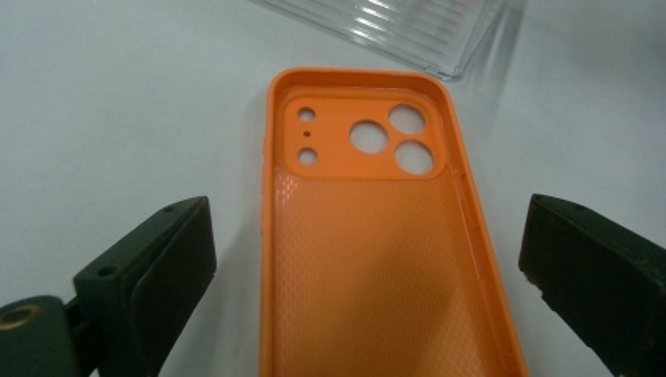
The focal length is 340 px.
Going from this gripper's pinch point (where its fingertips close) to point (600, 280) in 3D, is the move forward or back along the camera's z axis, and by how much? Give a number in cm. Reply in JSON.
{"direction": "back", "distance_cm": 4.6}

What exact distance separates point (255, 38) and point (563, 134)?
155 mm

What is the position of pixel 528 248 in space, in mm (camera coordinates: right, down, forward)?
(50, 16, 88)

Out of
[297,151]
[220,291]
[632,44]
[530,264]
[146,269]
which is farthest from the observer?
[632,44]

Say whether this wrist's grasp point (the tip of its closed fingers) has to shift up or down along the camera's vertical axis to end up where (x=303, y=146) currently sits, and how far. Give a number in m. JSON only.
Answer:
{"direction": "up", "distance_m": 0.024}

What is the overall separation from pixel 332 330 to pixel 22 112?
141 millimetres

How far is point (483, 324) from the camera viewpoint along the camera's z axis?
0.367 ft

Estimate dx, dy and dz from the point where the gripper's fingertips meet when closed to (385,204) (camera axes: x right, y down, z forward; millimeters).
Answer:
(10, -1, 15)

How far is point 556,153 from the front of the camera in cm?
15.5

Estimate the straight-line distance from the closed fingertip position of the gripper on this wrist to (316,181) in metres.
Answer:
0.025

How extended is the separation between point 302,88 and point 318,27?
0.051m

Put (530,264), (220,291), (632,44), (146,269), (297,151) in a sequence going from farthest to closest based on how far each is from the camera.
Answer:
(632,44)
(297,151)
(220,291)
(530,264)
(146,269)

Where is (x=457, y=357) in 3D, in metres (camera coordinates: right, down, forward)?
(0.039, 0.053, 0.106)

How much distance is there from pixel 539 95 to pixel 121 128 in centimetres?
19.3

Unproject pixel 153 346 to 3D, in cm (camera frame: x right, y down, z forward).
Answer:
(-3.4, 2.9, 6.3)

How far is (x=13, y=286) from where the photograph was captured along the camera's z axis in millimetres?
100

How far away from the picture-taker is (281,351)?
0.101 m

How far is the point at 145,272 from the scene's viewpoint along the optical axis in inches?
2.43

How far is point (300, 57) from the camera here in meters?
0.164

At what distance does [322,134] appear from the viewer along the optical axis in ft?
0.458

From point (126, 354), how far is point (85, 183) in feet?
0.277

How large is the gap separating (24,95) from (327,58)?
0.126m

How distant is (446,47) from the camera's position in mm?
178

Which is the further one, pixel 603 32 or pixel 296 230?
pixel 603 32

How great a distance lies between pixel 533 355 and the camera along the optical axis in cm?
11.0

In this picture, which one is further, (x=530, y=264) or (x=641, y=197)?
(x=641, y=197)

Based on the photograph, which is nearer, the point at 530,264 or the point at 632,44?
the point at 530,264
